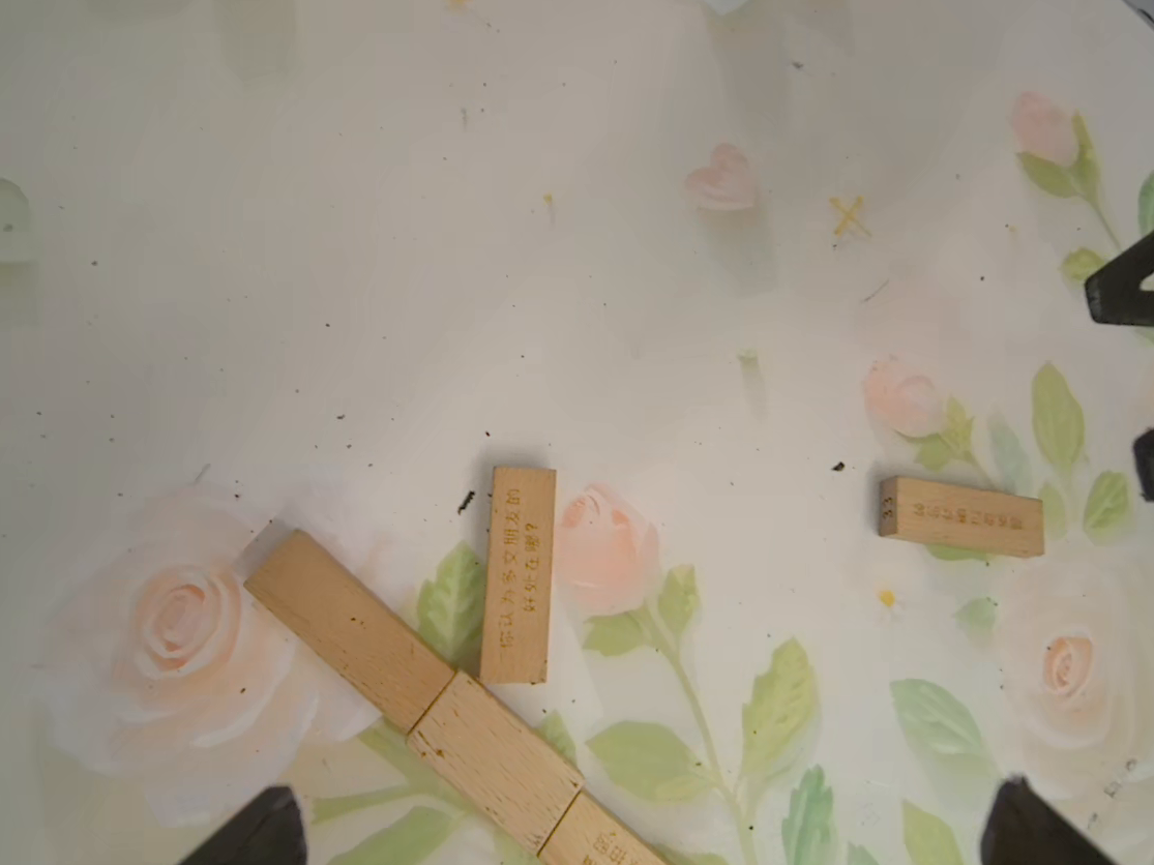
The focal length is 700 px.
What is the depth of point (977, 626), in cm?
31.8
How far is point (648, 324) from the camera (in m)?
0.313
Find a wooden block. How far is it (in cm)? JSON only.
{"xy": [525, 487], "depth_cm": 27.1}
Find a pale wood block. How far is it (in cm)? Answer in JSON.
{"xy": [304, 587], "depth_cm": 24.5}
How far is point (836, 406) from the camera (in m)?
0.326
